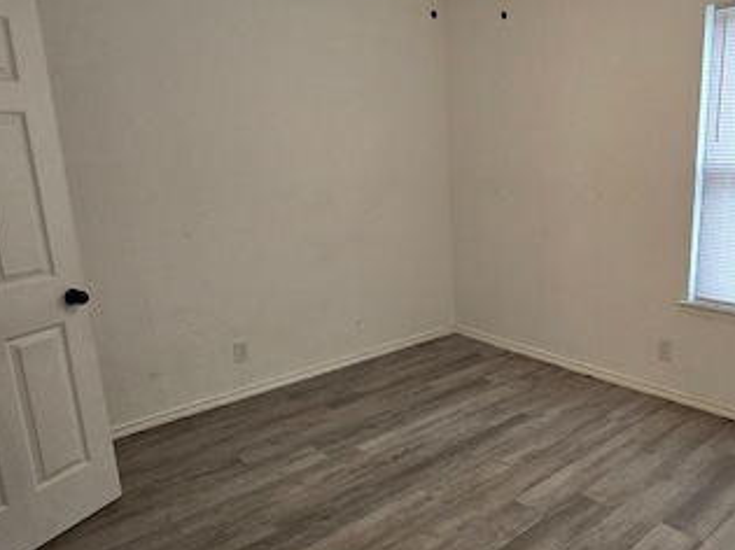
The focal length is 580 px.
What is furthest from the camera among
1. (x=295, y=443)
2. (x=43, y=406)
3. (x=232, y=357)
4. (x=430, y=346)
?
(x=430, y=346)

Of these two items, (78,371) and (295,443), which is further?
(295,443)

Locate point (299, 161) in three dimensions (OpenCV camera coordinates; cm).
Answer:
(-39, -71, 387)

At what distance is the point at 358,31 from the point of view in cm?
394

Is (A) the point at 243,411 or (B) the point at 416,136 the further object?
(B) the point at 416,136

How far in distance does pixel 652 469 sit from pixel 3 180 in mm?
2928

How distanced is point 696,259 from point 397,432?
6.29ft

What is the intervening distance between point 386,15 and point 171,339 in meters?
2.50

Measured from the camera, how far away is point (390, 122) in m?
4.20

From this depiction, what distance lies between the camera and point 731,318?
2829 mm

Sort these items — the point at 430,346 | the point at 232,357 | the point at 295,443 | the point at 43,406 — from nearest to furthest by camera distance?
1. the point at 43,406
2. the point at 295,443
3. the point at 232,357
4. the point at 430,346

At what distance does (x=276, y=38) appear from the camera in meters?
3.66

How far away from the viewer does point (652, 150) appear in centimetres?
308

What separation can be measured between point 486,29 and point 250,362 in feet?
8.94

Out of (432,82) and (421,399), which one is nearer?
(421,399)

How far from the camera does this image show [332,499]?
2630mm

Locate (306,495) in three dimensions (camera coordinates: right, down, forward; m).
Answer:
(-0.25, 0.99, 2.69)

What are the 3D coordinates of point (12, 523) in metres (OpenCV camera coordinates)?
(-1.30, 0.94, 2.48)

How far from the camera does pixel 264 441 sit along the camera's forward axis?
324 cm

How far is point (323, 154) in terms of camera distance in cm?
395

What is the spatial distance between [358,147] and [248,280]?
3.79 feet

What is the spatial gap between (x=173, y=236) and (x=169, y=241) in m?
0.04

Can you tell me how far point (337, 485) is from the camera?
2.74 metres
